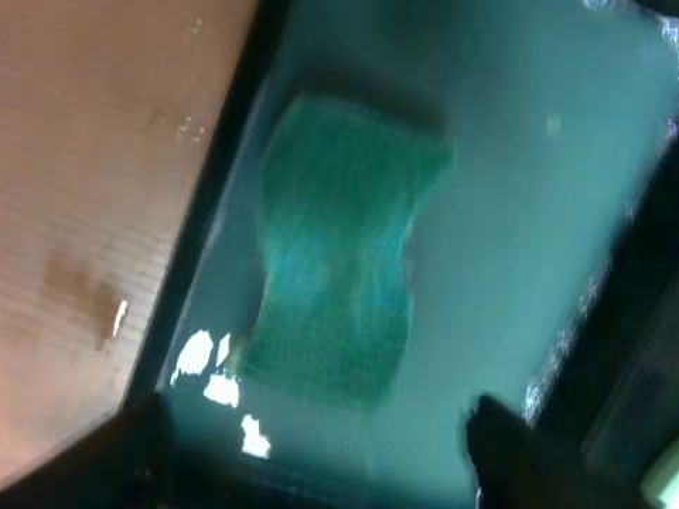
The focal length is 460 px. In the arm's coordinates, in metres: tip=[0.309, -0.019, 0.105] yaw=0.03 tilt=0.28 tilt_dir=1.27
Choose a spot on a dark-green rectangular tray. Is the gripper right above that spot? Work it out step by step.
Dark-green rectangular tray: pixel (542, 170)
Going straight down, the gripper lands at: (294, 295)
Offset right in the image ≈ 0.108 m
Offset up in the image ≈ 0.051 m
Image right, in the arm's axes = (cos(yaw), sin(yaw)) = (cos(0.03), sin(0.03)) = (1.000, 0.030)
Image up, in the arm's axes = (-sin(yaw), cos(yaw)) = (-0.030, 1.000)
Move = offset right * image right + offset up * image up = 0.108 * (1.000, 0.030) + 0.051 * (-0.030, 1.000) = (0.106, 0.054) m
New position = tip + move = (0.309, -0.019) + (0.106, 0.054) = (0.415, 0.035) m
Distance to move = sqrt(0.106^2 + 0.054^2) = 0.119 m
Lined up (within 0.02 m)? 0.119 >= 0.02, so no
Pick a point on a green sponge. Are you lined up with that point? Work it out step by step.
Green sponge: pixel (337, 255)
Going straight down, the gripper lands at: (294, 295)
Offset right in the image ≈ 0.017 m
Offset up in the image ≈ 0.017 m
Image right, in the arm's axes = (cos(yaw), sin(yaw)) = (cos(0.03), sin(0.03)) = (1.000, 0.030)
Image up, in the arm's axes = (-sin(yaw), cos(yaw)) = (-0.030, 1.000)
Move = offset right * image right + offset up * image up = 0.017 * (1.000, 0.030) + 0.017 * (-0.030, 1.000) = (0.016, 0.018) m
New position = tip + move = (0.309, -0.019) + (0.016, 0.018) = (0.325, -0.001) m
Distance to move = sqrt(0.016^2 + 0.018^2) = 0.024 m
Lined up (within 0.02 m)? 0.024 >= 0.02, so no
